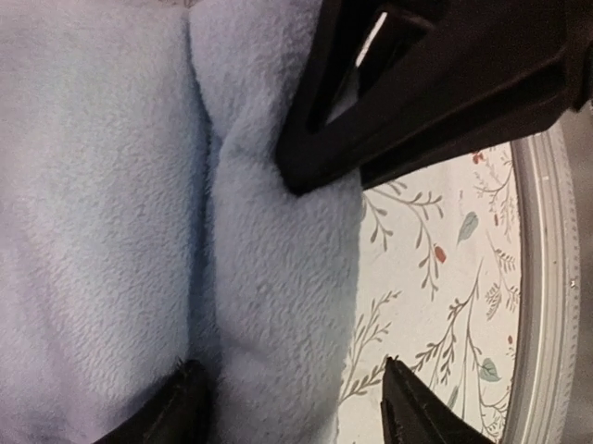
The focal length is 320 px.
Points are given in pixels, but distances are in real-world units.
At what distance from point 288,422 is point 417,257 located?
0.344 feet

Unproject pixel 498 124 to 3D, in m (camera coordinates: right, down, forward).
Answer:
(0.051, -0.023, 0.065)

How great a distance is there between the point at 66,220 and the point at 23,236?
1.6 cm

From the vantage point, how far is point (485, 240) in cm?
17.8

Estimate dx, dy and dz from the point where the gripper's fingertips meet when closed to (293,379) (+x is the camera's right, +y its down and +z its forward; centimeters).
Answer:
(-0.1, -1.0, -2.0)

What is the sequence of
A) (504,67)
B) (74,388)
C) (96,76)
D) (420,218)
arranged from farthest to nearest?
(420,218) > (96,76) > (74,388) > (504,67)

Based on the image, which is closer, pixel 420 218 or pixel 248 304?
pixel 248 304

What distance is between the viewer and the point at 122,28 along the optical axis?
0.314ft

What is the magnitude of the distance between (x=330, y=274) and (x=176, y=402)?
2.11 inches

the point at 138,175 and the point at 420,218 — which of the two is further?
the point at 420,218

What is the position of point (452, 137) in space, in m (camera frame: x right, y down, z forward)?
(0.039, -0.020, 0.070)

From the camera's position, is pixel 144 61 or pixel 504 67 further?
pixel 144 61

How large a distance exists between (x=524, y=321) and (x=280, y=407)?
227 millimetres

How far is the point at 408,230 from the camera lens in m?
0.149

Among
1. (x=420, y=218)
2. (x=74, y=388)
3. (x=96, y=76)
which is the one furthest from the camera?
(x=420, y=218)

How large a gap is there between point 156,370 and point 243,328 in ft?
0.109

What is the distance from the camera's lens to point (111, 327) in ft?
0.246

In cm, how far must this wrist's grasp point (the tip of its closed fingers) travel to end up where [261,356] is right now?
2.7

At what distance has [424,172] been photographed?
0.532ft

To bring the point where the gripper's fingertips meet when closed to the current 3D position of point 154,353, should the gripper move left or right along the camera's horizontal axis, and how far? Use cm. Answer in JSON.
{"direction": "left", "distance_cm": 4.1}

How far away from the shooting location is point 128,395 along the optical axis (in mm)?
73

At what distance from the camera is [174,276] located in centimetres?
8.8

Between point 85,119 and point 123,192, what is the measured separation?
2.9cm

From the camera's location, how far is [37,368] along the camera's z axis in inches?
2.53

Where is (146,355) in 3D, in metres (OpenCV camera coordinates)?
(-0.043, 0.040, 0.079)

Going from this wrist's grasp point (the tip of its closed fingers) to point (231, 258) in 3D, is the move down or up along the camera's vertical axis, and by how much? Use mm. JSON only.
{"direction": "up", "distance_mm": 42}

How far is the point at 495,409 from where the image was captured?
16.4 cm
